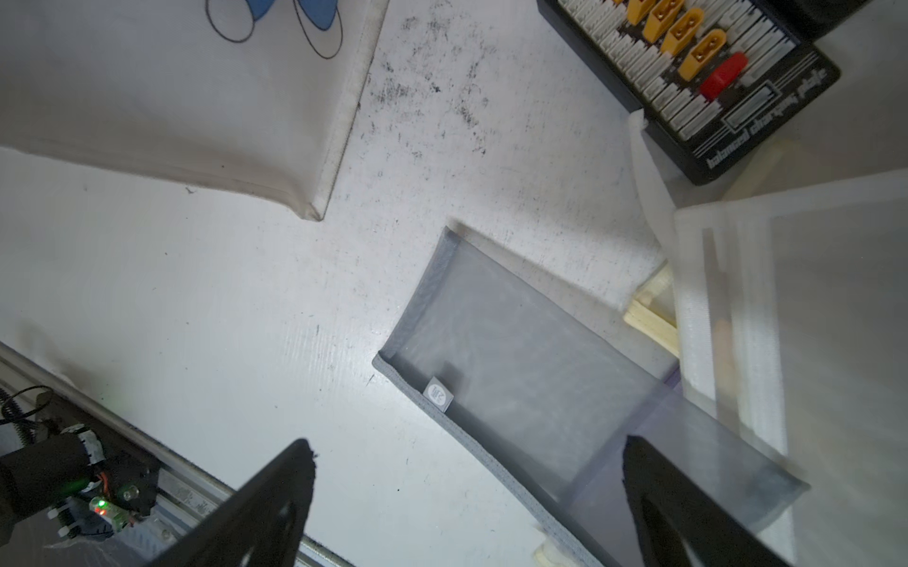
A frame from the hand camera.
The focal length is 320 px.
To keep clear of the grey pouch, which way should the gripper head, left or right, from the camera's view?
left
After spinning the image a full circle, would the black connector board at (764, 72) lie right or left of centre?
right
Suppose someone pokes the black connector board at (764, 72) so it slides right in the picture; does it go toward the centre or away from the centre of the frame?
away from the centre
